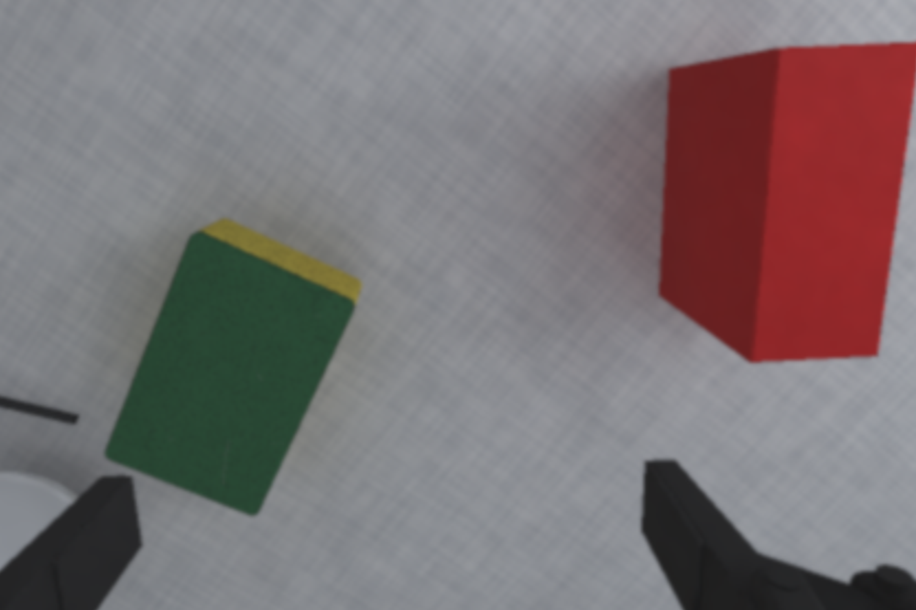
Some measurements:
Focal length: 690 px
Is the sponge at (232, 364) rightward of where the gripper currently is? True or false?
false
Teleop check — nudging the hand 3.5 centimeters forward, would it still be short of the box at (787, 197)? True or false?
true
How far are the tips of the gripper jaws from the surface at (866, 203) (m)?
0.170 meters in a straight line.
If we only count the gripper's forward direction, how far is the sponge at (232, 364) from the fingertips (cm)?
Something like 12.8 centimeters.
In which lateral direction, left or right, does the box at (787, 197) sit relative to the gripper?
Right, no doubt.
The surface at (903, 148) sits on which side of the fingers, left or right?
Going by the photo, right.
